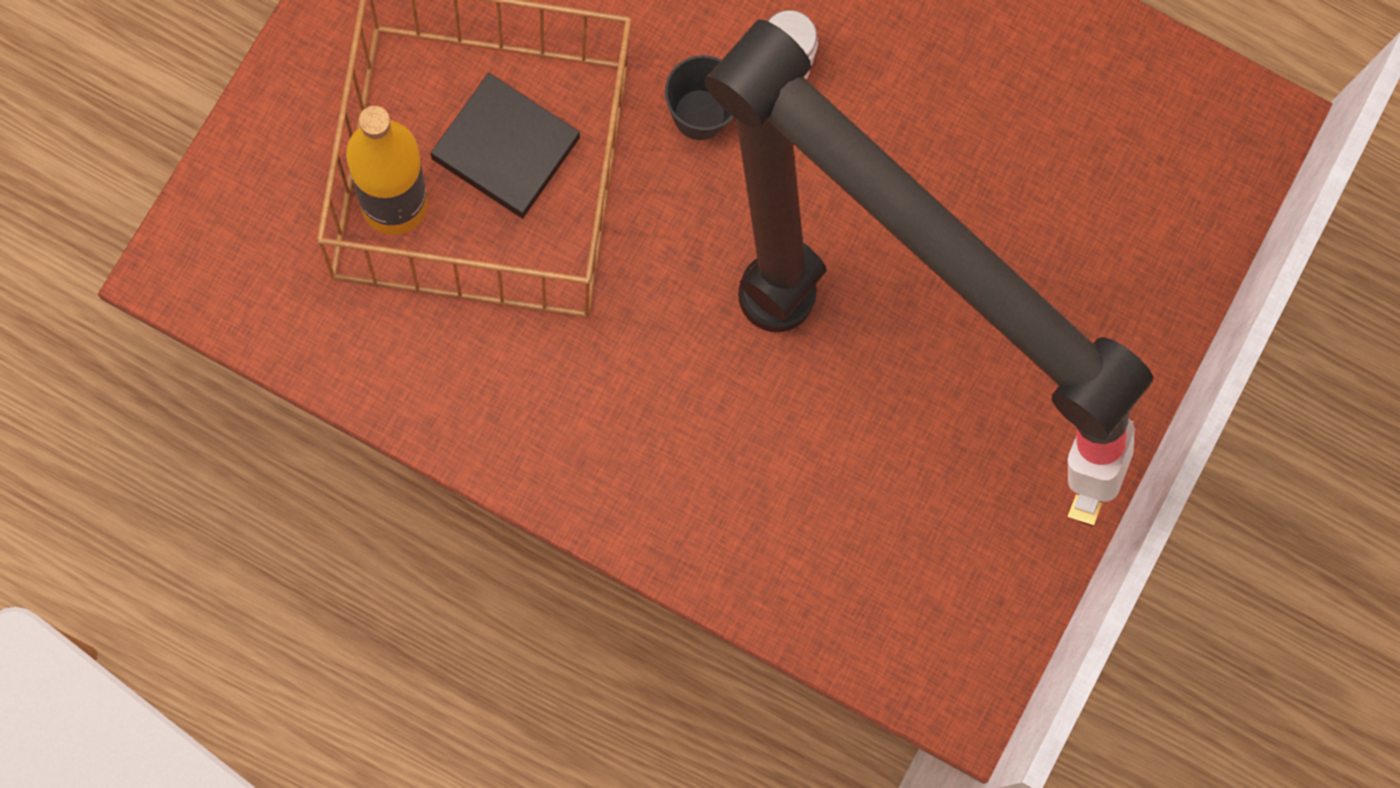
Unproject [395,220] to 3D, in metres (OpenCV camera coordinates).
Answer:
(-0.337, -0.192, 2.671)

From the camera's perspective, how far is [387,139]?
8.114 feet

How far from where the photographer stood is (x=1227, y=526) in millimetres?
3548

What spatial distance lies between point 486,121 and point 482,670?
1.002m

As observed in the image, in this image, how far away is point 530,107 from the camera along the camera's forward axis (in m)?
2.740

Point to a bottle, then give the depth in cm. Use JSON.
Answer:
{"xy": [387, 173], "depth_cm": 252.8}

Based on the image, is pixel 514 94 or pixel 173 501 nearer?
pixel 514 94

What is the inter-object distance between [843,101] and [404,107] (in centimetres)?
50.5

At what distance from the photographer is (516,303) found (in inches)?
106.77

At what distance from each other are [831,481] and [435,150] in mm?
582

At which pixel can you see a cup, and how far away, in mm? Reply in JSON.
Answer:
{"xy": [695, 99], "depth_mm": 2777}

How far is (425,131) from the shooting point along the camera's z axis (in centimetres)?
275.5

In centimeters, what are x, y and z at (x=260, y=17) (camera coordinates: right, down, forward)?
(-66.0, -56.5, 362.0)

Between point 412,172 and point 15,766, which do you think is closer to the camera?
point 412,172

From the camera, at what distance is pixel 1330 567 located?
354.5cm

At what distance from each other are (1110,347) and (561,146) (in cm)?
76.3

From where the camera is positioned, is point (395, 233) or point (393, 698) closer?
point (395, 233)

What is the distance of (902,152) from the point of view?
278.2 cm

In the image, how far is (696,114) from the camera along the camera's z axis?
2.773 meters
